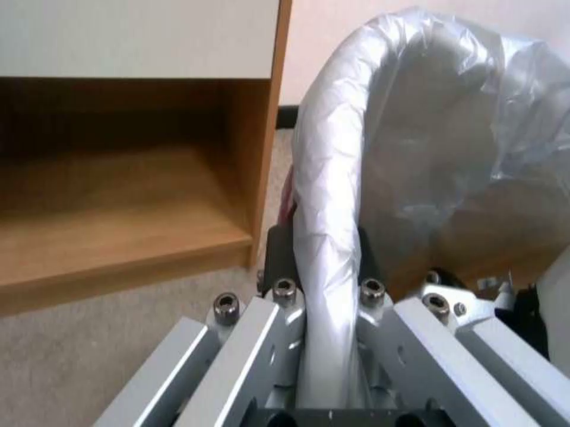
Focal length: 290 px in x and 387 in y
Compute the depth of the spot at pixel [48, 389] in camera coordinates. In meters, please. Roughly is fine.
0.37 m
I want to know how far the spot at pixel [260, 91] is from the camera. In meters, please. Roughly is fine.
0.36 m
For the log: distance between the spot at pixel [53, 92] and the spot at pixel [48, 389]? In meters, please. Roughly is fine.
0.40 m
Which lies at the greater depth: the spot at pixel [32, 241] or the spot at pixel [64, 91]?
The spot at pixel [64, 91]
Tell me by how much the spot at pixel [53, 92] is farther from the camera than the spot at pixel [105, 333]. In meters, please. Roughly is fine.
0.11 m
distance camera the spot at pixel [233, 128]
In meters, please. Roughly is fine.
0.53 m
Tell me the distance between the spot at pixel [233, 128] and the spot at pixel [64, 91]. In meters, please. Roughly is fine.
0.32 m
